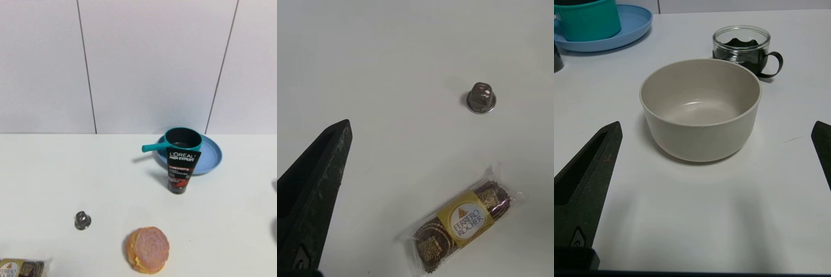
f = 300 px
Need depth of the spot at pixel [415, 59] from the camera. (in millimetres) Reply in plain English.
Maybe 395 millimetres.
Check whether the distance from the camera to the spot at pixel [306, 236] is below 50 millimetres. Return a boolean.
False
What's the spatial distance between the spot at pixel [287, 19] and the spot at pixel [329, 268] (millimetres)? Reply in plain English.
Just about 372 millimetres.
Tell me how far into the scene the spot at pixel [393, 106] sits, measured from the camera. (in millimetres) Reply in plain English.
Close to 375 millimetres.
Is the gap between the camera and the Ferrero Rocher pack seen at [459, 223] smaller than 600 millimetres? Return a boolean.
True
